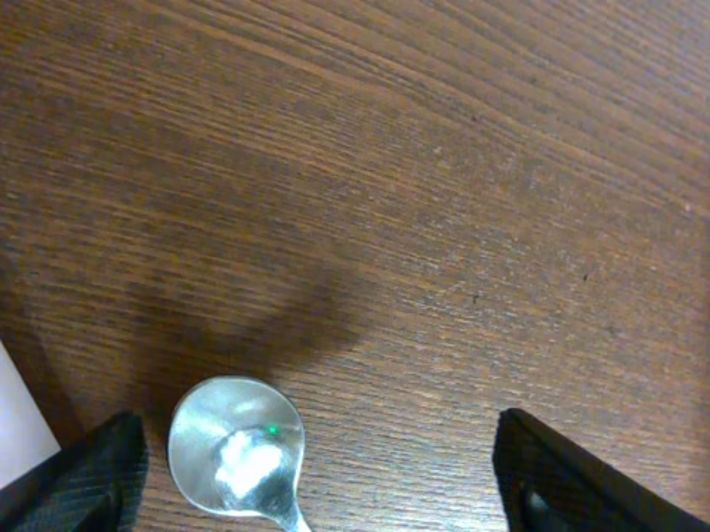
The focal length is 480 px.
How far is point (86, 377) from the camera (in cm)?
9.8
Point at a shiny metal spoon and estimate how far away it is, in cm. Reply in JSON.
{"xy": [235, 438], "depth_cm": 9.5}
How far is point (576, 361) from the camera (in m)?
0.140
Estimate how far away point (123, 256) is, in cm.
10.2
